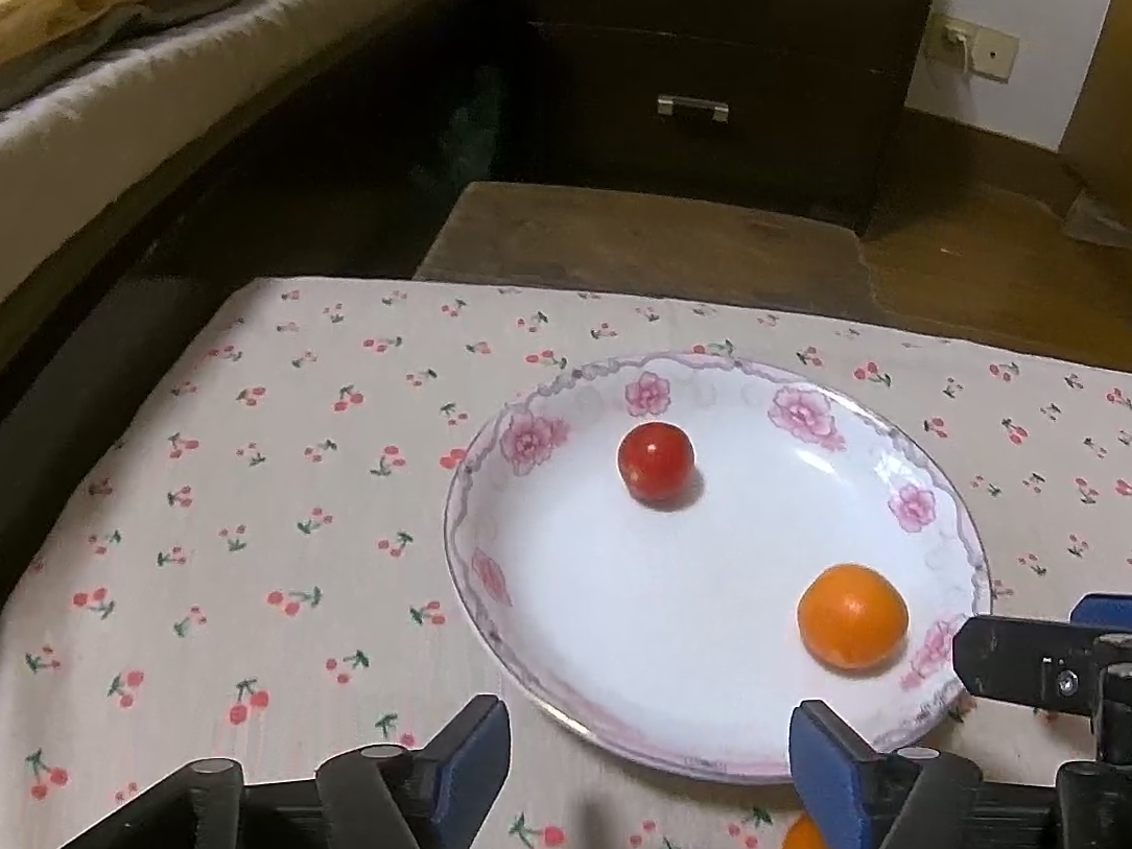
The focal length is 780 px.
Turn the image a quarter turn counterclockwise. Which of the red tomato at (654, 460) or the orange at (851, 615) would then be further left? the red tomato
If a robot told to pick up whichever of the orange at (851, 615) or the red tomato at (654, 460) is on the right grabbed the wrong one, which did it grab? the red tomato
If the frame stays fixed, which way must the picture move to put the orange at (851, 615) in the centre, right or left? left
